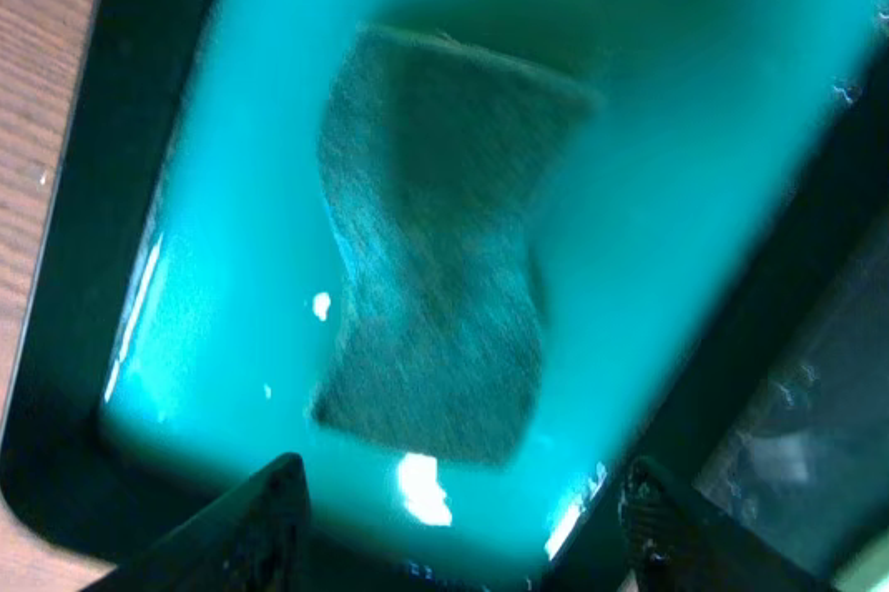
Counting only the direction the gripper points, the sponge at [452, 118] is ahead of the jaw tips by 7 cm.
